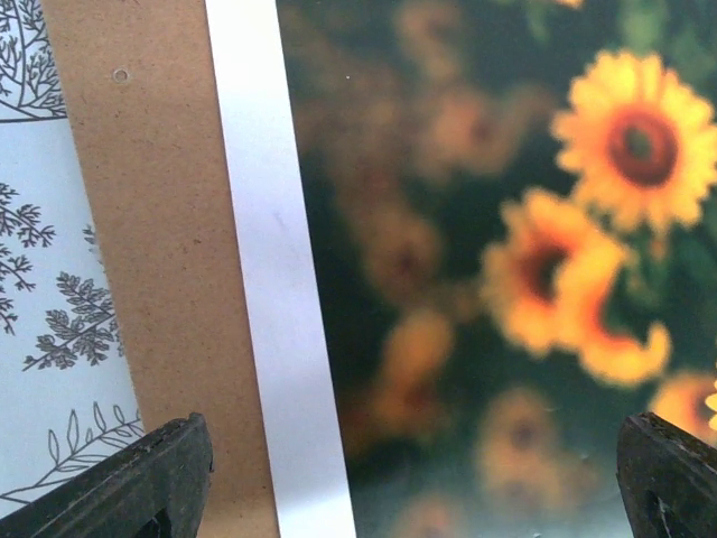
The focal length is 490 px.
<question>How far from the camera would you say the spot at x=466, y=219 is?</question>
<answer>0.123 m</answer>
<question>What's the length of the vector from the spot at x=466, y=219 to the spot at x=468, y=232?</question>
<answer>0.004 m</answer>
<question>Guess how far the spot at x=659, y=312 is from the lens.</question>
<answer>0.128 m</answer>
<question>How far is the spot at x=540, y=362 away from the spot at x=204, y=380?</question>
<answer>0.082 m</answer>
<question>Measure the spot at x=308, y=469 to the spot at x=163, y=460, straight line.</question>
<answer>0.039 m</answer>
<question>What's the distance from my viewpoint to the spot at x=204, y=380?</question>
<answer>0.112 m</answer>
<question>Quick one: the spot at x=540, y=362 nearer the lens than the spot at x=163, y=460? Reply YES or NO.</question>
<answer>NO</answer>
<question>Has the spot at x=308, y=469 got more than 0.2 m of space between it and the camera? Reply YES or NO.</question>
<answer>NO</answer>
